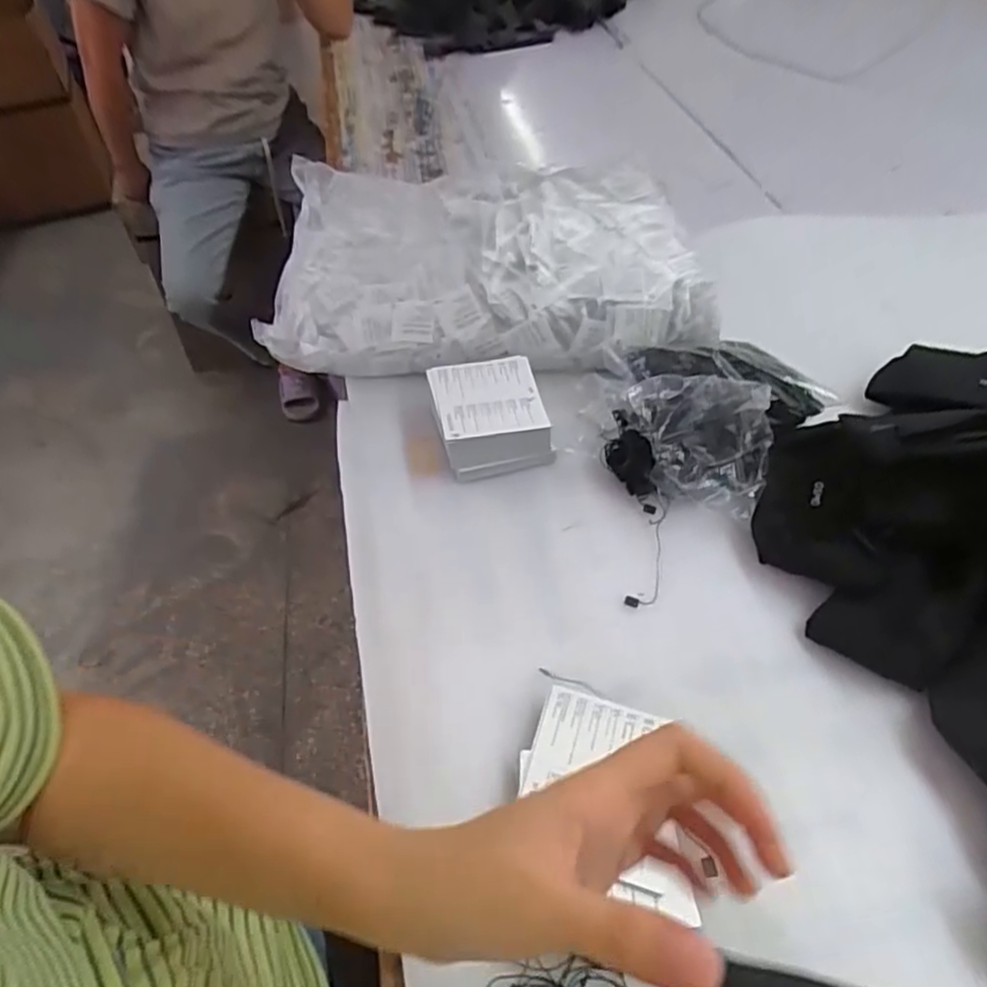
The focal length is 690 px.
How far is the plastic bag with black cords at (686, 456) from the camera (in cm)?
57.0
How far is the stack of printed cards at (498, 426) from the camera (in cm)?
62.6
